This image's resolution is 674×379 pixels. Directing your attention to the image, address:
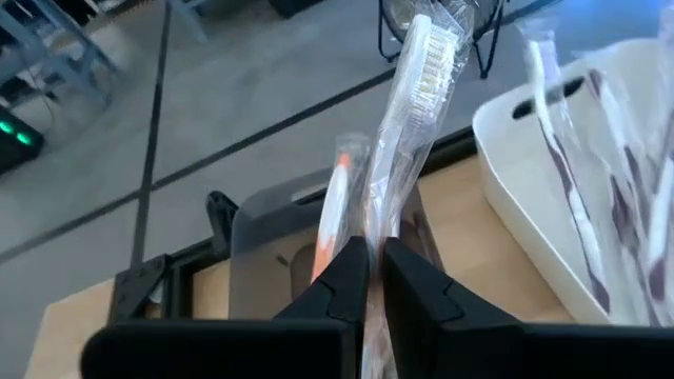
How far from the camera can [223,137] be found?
187.5 centimetres

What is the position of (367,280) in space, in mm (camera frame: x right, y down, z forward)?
(6, 21, 82)

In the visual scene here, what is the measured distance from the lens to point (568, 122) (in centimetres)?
23.0

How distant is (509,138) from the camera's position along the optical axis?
274mm

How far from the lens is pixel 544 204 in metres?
0.263

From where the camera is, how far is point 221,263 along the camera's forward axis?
0.342 metres

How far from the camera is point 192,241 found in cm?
152.1

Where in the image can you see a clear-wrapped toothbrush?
(415, 95)

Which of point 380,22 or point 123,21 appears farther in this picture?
point 123,21

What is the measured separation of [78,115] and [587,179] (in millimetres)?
3360

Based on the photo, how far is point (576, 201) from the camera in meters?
0.217

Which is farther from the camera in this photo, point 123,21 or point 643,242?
point 123,21

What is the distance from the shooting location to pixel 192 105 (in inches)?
85.52

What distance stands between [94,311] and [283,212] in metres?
0.241

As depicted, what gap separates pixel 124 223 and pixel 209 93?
37.62 inches

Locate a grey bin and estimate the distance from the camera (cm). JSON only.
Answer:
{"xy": [268, 227], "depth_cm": 32.2}

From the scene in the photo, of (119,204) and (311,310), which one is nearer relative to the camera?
(311,310)

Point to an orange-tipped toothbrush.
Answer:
(336,205)

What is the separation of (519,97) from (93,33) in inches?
165.78

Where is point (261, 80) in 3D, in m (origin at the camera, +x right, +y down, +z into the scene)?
(-0.479, -0.688, 2.079)
